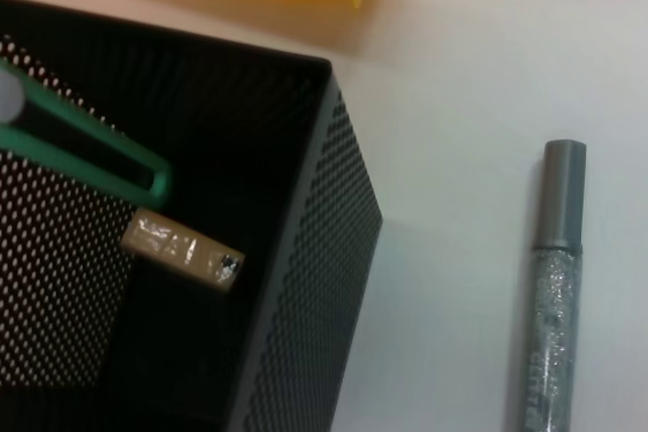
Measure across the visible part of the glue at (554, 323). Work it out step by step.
Actual size ≈ 1.2 cm
Endpoints: (530, 322), (576, 325)
Apparent size = sqrt((576 - 530)^2 + (325 - 322)^2) = 46 px
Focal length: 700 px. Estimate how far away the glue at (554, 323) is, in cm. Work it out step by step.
Distance = focal length * actual size / apparent size = 700 * 1.2 / 46 = 18.3 cm
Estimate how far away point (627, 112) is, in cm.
21.2
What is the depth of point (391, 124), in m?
0.220
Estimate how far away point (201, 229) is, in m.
0.216
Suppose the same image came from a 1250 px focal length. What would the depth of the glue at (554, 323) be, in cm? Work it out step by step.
Distance = focal length * actual size / apparent size = 1250 * 1.2 / 46 = 32.6 cm
